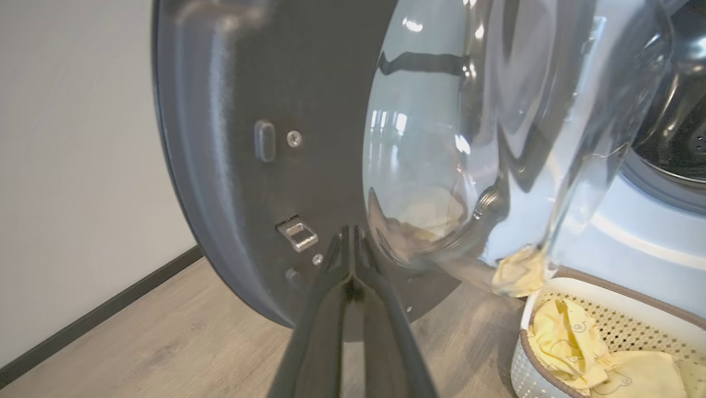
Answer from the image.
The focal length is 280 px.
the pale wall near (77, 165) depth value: 0.576 m
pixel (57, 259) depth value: 0.597 m
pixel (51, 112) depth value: 0.512 m
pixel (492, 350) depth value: 0.542 m
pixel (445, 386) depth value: 0.506 m
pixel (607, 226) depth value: 0.427 m
